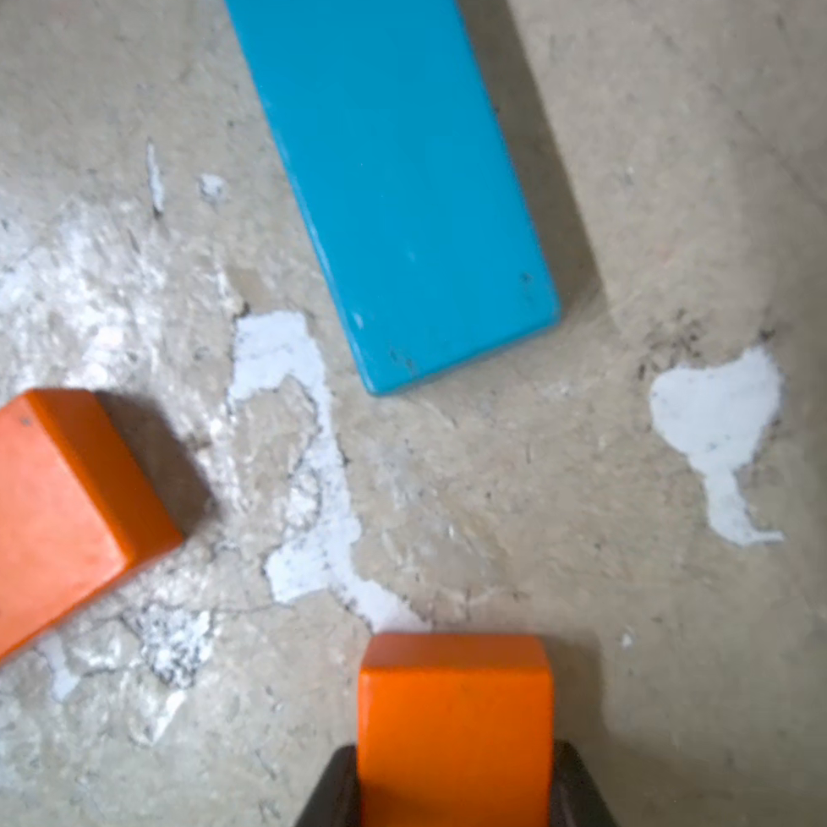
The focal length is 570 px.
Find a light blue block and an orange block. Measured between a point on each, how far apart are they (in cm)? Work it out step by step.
Light blue block: at (347, 25), depth ≈ 7.6 cm
Orange block: at (26, 519), depth ≈ 8.3 cm
Gap across the image ≈ 7.8 cm
Depth gap = 8.3 - 7.6 = 0.7 cm
Distance = sqrt(gap across the image^2 + depth gap^2) = sqrt(7.8^2 + 0.7^2) = 7.8 cm
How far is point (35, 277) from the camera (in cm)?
9.5
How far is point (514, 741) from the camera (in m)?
0.083
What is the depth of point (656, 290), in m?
0.091
